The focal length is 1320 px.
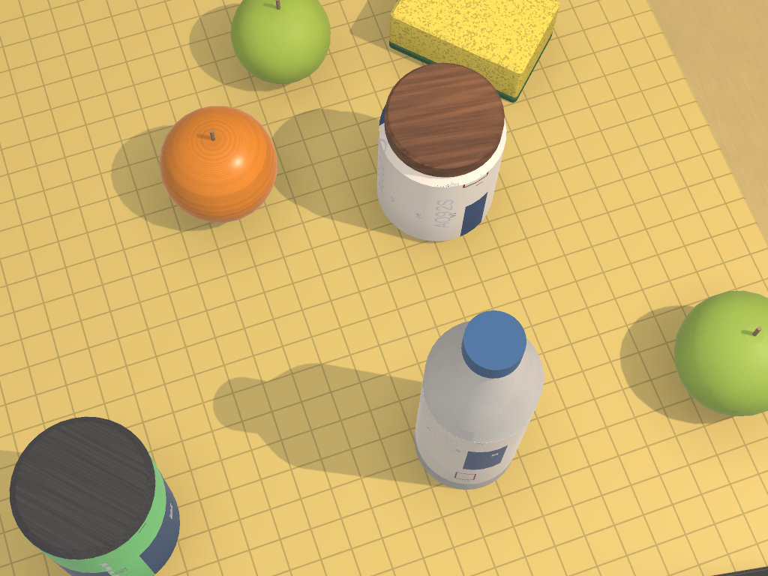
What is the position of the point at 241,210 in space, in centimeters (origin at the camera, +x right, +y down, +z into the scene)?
(-8.7, -4.8, 80.7)

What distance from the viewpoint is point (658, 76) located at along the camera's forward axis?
89.0 cm

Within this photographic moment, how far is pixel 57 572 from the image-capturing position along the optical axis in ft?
2.498

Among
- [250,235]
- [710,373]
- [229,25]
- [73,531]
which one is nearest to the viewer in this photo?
[73,531]

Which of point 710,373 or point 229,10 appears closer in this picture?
point 710,373

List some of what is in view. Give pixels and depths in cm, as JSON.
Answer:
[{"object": "jar", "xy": [439, 151], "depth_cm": 74.9}, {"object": "can", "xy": [94, 500], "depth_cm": 66.6}]

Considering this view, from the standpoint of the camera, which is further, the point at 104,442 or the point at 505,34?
the point at 505,34

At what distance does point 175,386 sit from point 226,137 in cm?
15.4

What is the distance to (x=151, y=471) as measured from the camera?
2.214ft

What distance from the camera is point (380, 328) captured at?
0.820 meters

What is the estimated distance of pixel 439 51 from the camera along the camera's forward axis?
2.843 ft

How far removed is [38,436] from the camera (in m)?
0.681

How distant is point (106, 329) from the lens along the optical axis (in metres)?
0.816

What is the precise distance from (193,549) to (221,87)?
12.11 inches

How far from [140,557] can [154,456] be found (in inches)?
3.64

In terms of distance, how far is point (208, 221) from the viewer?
32.25 inches

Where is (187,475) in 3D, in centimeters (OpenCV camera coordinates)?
(-11.7, 11.2, 78.4)

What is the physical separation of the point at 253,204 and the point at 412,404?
15.7cm
